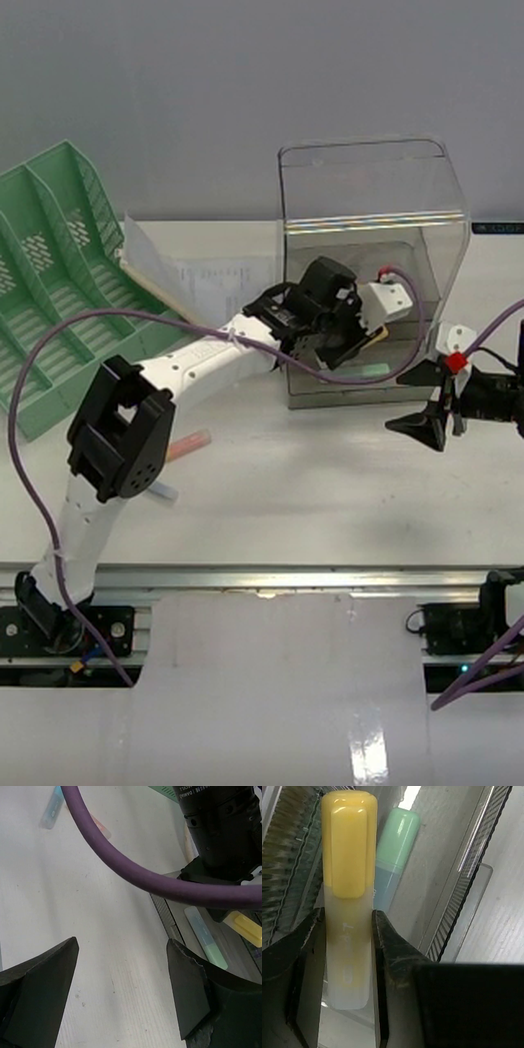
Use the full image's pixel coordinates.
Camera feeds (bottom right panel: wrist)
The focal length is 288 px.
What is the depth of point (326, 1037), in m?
0.249
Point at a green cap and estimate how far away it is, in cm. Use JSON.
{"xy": [395, 845], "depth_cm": 23.2}
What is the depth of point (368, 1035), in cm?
24.2
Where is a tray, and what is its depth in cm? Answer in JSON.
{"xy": [476, 816], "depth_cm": 22.0}
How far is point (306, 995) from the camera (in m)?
0.088
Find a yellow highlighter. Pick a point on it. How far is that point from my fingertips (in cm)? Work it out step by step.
Where the fingertips would meet: pixel (350, 917), depth: about 14.9 cm
Yellow highlighter: pixel (346, 860), depth: about 12.2 cm
Forward = object depth - fingertip depth = 12.2 - 14.9 = -2.7 cm
Right of the fingertips: about -0.1 cm
Down from the fingertips: about -2.7 cm
Straight-line distance = sqrt(forward^2 + right^2 + down^2) = sqrt((-2.7)^2 + (-0.1)^2 + (-2.7)^2) = 3.8 cm
